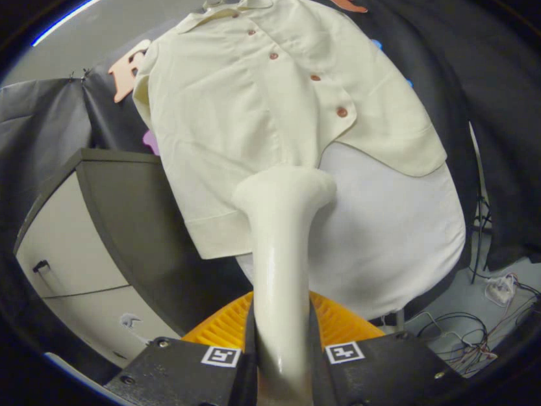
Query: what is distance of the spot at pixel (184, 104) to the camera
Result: 27.0 centimeters
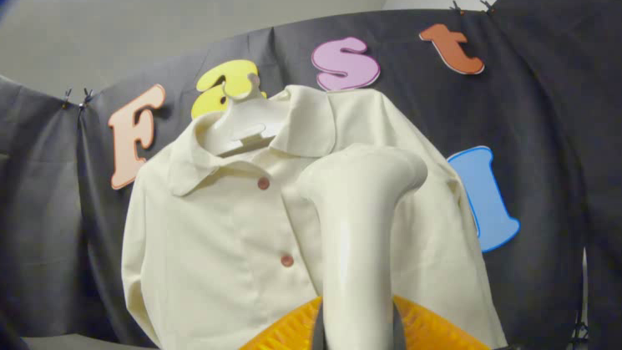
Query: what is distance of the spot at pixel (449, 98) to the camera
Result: 68.9 centimeters
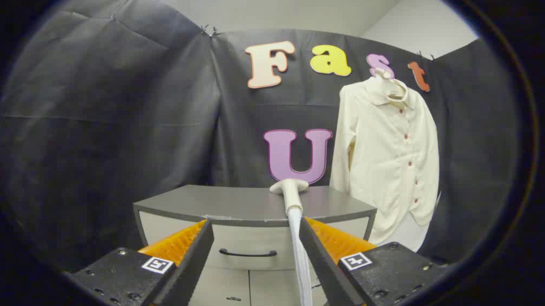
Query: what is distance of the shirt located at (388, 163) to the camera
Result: 45.2 centimeters
